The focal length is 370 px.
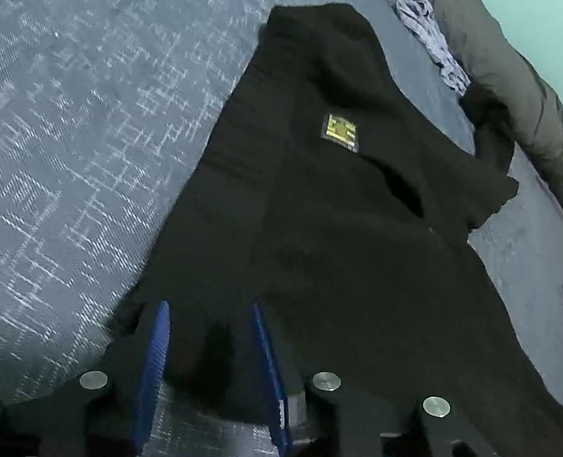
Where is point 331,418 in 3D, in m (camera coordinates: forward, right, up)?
(0.070, 0.012, -0.040)

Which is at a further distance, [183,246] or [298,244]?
[298,244]

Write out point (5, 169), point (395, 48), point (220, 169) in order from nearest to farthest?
point (5, 169) < point (220, 169) < point (395, 48)

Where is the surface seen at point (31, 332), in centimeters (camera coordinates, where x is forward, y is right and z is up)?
(11.3, -9.4, -4.2)

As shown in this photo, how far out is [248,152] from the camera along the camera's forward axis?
0.21 m

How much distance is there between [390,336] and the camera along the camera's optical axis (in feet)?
0.75

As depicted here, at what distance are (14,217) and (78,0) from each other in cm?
16.1

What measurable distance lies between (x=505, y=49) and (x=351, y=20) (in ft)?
3.03

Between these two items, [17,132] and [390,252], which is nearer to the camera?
[17,132]

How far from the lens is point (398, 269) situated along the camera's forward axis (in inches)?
9.60

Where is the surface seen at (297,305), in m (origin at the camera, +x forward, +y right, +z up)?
(0.191, 0.009, -0.040)

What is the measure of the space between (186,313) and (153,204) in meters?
0.06

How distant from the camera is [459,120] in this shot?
24.58 inches

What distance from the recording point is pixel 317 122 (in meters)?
0.25

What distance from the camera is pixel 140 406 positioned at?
0.07m

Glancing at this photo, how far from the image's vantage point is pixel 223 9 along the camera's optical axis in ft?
0.92

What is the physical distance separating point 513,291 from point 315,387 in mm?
551

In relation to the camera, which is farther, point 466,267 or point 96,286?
point 466,267

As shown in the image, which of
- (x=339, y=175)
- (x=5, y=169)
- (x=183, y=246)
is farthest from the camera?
(x=339, y=175)

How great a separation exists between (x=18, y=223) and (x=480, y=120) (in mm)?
786

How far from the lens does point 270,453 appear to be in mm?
161

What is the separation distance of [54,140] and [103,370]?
0.12 meters

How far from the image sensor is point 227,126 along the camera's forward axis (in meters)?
0.21
